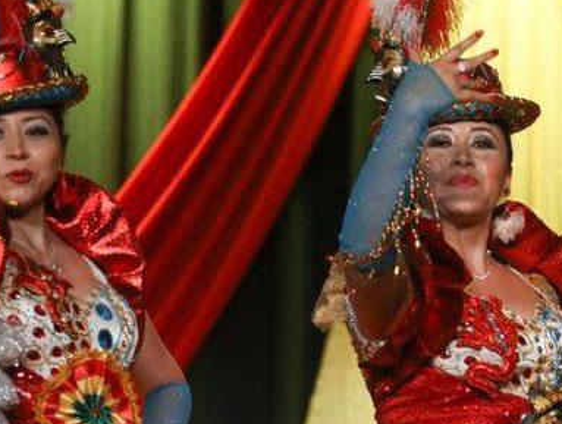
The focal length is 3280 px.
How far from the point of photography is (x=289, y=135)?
26.6 feet

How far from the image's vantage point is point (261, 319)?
27.5 ft

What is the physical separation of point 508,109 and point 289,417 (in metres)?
2.14

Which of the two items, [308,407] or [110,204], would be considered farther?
[308,407]

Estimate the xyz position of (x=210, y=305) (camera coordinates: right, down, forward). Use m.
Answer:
(-0.17, 0.23, 8.02)

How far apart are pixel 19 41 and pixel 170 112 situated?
8.28ft

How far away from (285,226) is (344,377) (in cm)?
41

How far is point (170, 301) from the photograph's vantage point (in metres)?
7.97

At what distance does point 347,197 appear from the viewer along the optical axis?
8388mm

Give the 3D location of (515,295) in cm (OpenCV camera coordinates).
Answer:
(44, 16, 613)

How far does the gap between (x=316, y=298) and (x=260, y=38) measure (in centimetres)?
69

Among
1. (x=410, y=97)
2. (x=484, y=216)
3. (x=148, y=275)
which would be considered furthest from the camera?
(x=148, y=275)

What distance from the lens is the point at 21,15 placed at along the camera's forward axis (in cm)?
600

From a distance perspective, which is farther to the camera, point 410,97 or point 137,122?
point 137,122

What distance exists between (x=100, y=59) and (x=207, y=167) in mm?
637

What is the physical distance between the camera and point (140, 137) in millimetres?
8468

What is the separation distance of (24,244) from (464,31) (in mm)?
2528

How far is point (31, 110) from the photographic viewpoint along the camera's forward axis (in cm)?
589

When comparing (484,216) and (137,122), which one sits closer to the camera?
(484,216)

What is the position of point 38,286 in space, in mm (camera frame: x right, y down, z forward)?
(-427, 132, 5772)

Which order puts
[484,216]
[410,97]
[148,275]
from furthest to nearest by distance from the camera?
1. [148,275]
2. [484,216]
3. [410,97]

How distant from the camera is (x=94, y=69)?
8.55m

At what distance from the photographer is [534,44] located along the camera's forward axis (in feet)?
27.2
